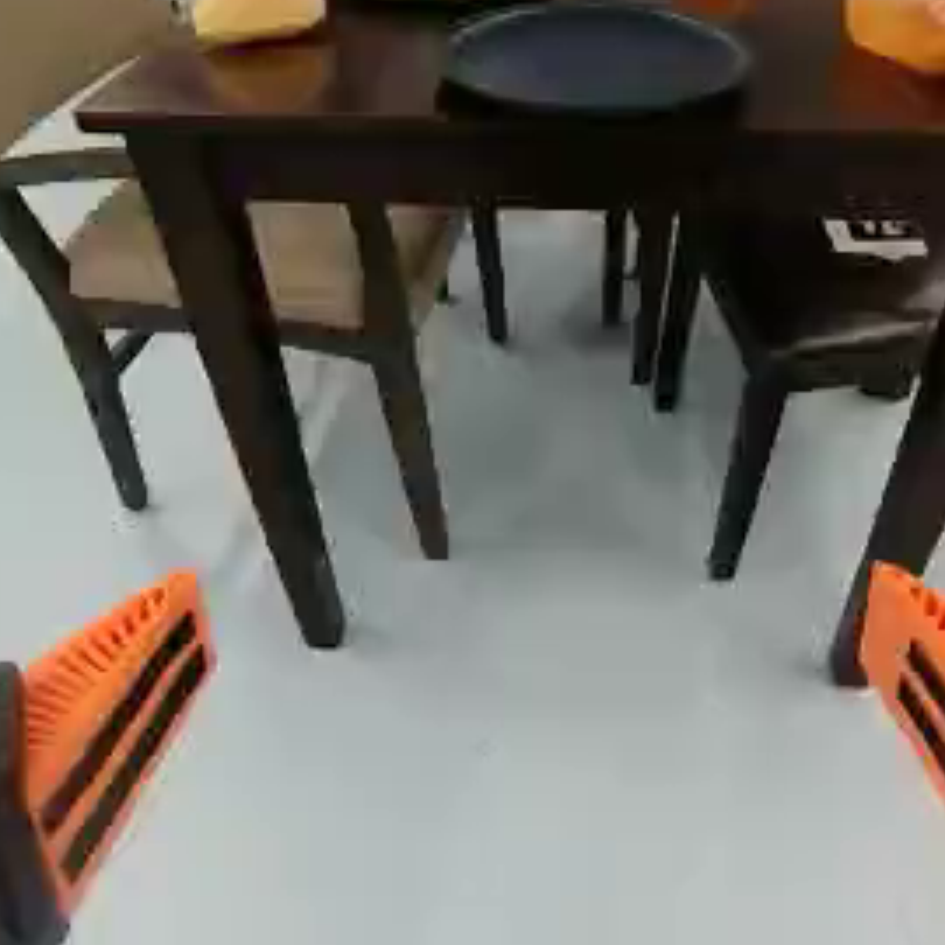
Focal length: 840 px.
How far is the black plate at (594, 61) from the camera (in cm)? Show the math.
Physical size: about 22.4 cm
Edges: (446, 61), (750, 61)
Size in pixels = 750 - 446 = 304 px
Depth = focal length * physical size / size in pixels = 840 * 22.4 / 304 = 61.9 cm
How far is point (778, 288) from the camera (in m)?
0.926
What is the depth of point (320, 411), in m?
1.366
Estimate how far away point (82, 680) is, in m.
0.142
